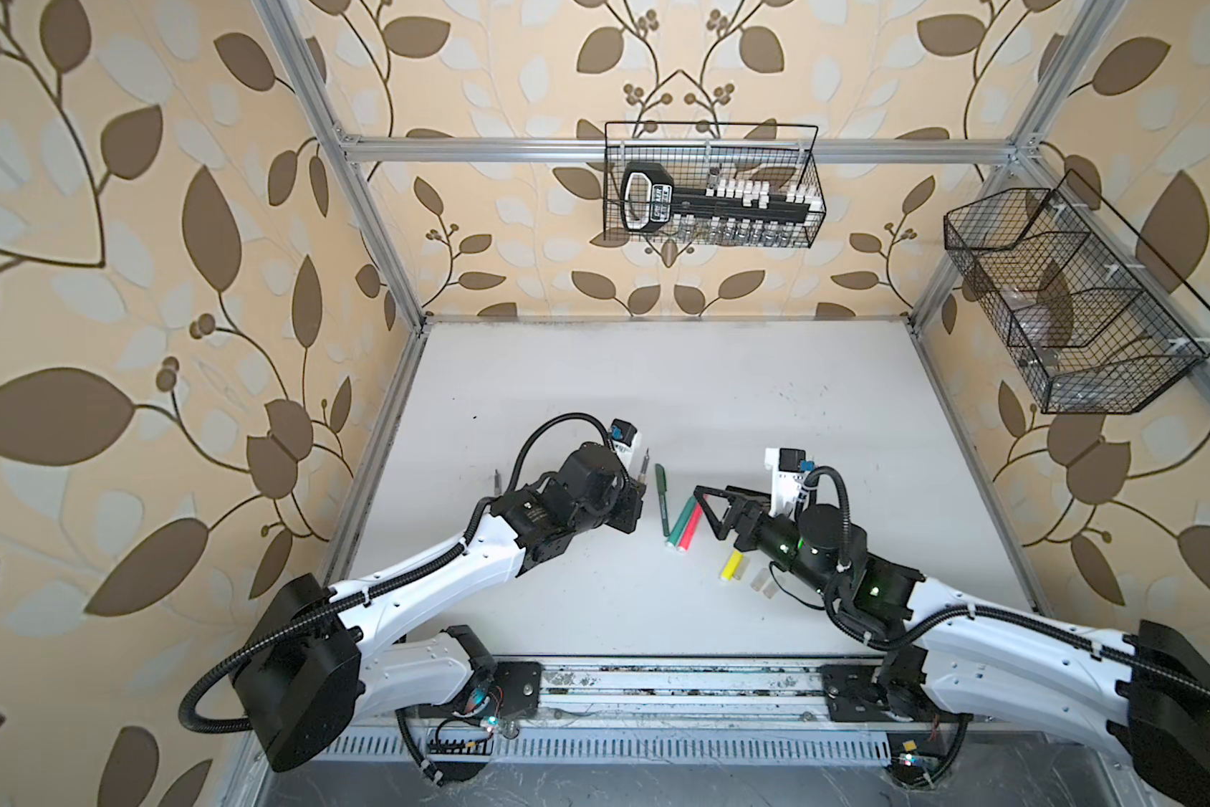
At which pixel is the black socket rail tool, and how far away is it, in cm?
(729, 210), 83.4 cm
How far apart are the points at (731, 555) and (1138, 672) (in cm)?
51.1
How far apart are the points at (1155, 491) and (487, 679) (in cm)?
90.6
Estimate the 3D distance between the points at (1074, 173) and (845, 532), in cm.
68.4
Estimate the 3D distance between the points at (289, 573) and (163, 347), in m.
0.41
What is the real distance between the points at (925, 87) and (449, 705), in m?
1.13
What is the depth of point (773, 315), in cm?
126.0
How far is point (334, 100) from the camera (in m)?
0.89
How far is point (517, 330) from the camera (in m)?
1.22
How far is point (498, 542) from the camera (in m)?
0.55
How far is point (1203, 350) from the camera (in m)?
0.61
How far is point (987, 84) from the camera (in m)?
0.86
